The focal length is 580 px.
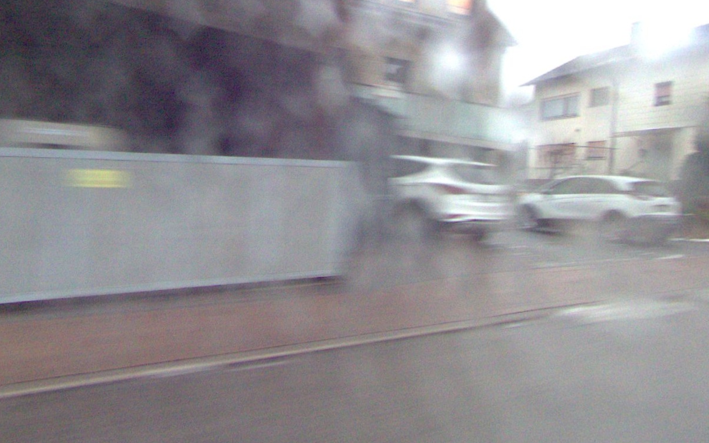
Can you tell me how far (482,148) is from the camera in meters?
20.7

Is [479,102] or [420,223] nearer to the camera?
[420,223]

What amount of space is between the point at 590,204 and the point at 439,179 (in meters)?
5.73

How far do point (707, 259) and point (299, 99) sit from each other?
8538 millimetres

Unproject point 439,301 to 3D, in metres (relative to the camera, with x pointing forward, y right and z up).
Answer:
(7.45, 1.02, -0.94)

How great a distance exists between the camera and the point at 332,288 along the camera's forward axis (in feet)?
26.0

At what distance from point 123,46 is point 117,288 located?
16.7 ft

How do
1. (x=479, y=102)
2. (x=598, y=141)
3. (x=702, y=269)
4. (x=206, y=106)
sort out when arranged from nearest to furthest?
(x=702, y=269), (x=206, y=106), (x=479, y=102), (x=598, y=141)

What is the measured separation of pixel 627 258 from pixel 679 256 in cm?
154

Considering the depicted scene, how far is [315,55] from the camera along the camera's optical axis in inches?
345

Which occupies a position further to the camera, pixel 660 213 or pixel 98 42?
pixel 660 213

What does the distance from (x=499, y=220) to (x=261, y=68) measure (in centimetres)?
547

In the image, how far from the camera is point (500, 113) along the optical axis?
1883cm

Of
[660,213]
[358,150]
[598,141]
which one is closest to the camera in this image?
[358,150]

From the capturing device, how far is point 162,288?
278 inches

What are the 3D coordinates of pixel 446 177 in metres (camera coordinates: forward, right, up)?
(11.44, 1.73, 0.82)

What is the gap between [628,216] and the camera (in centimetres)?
1463

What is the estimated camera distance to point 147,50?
32.4ft

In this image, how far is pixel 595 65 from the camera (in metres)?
31.9

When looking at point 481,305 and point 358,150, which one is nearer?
point 481,305

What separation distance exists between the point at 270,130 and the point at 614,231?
9.15 metres

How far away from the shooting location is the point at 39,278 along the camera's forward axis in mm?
5979

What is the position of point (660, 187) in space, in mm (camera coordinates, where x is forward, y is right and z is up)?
(14874, 7192, 819)
